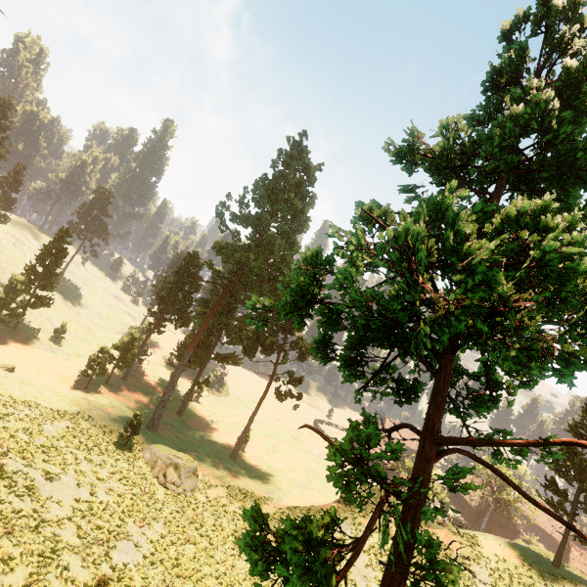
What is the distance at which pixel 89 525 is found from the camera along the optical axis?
16.5 metres

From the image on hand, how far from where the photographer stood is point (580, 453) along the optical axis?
2715 centimetres

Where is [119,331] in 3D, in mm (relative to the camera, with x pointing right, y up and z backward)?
(-42131, -9106, -75805)

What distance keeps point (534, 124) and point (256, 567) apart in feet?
33.8

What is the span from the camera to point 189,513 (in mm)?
24744

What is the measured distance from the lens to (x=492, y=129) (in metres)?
7.80

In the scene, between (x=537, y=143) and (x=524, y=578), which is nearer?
(x=537, y=143)

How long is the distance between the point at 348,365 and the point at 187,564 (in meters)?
19.0

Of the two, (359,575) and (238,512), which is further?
(238,512)

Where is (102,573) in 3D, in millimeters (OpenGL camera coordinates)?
(-8477, -12422, -13749)

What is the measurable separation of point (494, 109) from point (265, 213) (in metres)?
30.5

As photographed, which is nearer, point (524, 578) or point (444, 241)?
point (444, 241)

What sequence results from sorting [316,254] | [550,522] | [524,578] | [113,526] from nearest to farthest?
1. [316,254]
2. [113,526]
3. [524,578]
4. [550,522]

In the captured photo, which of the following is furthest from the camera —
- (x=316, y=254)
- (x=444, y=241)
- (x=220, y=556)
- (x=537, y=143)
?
(x=220, y=556)

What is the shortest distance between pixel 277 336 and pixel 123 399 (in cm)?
2423

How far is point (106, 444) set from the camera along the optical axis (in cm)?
2856

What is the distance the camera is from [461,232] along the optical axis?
4382 mm

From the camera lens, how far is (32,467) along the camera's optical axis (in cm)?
1739

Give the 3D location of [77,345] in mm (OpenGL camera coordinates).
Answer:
(-38418, -9298, -55594)

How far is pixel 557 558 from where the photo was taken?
26551mm

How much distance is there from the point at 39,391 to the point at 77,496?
71.8ft

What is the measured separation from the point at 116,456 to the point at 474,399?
3042cm

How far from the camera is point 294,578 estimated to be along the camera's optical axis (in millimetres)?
4227
